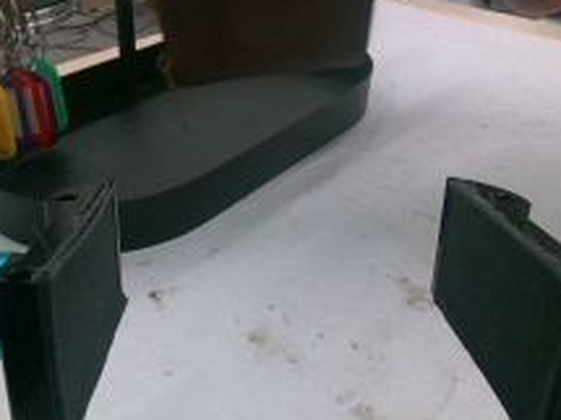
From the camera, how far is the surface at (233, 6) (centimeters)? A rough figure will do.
26
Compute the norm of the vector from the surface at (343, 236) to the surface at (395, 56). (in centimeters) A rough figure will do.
27
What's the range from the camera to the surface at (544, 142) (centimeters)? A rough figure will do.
39
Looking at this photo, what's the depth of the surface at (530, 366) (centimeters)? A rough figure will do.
8
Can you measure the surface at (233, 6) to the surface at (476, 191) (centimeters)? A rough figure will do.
19
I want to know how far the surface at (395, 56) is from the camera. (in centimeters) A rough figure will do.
51
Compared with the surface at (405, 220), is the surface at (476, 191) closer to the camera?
yes
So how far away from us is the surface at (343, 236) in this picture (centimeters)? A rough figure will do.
29
